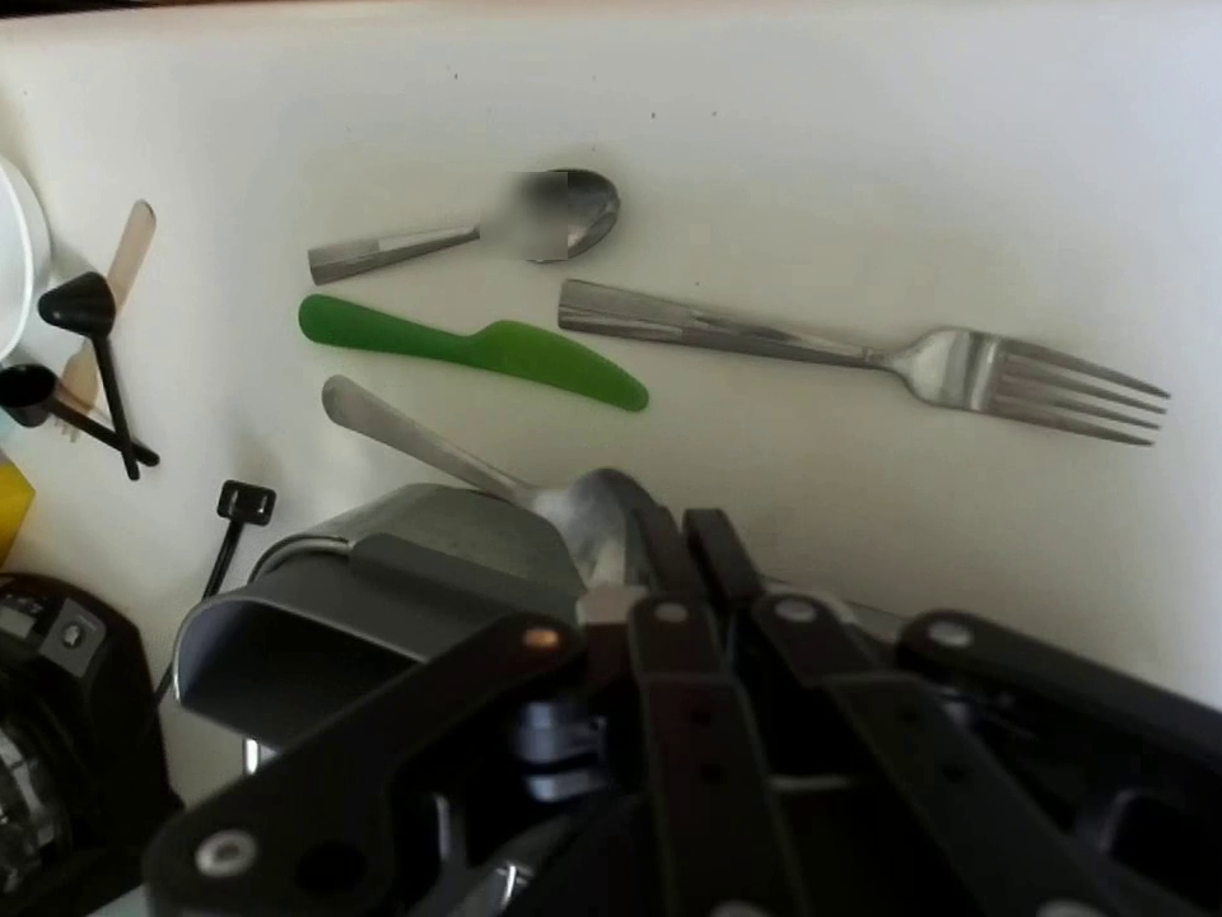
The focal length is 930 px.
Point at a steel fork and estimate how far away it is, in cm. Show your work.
Position in the image: (736, 339)
Opposite edges: (560, 290), (1167, 410)
Apparent size = √((1167 - 560)² + (410 - 290)²) = 619 px
True size ≈ 20.6 cm
Distance = focal length × true size / apparent size = 930 × 20.6 / 619 = 30.9 cm
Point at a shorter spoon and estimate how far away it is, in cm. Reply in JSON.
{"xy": [391, 250], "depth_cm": 40.5}
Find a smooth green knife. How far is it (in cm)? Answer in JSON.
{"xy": [474, 350], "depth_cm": 39.8}
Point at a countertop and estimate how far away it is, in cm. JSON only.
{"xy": [836, 167], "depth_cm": 31.2}
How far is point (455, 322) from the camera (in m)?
0.401
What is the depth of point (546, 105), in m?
0.356
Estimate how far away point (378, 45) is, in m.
0.385
